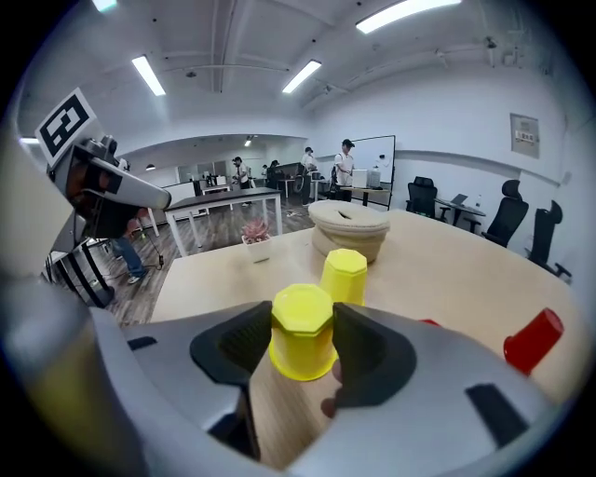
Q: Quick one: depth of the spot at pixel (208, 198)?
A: The depth is 1.239 metres.
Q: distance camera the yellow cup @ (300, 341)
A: Somewhere near 0.075 metres.
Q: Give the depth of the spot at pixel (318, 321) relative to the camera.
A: 0.083 metres from the camera.
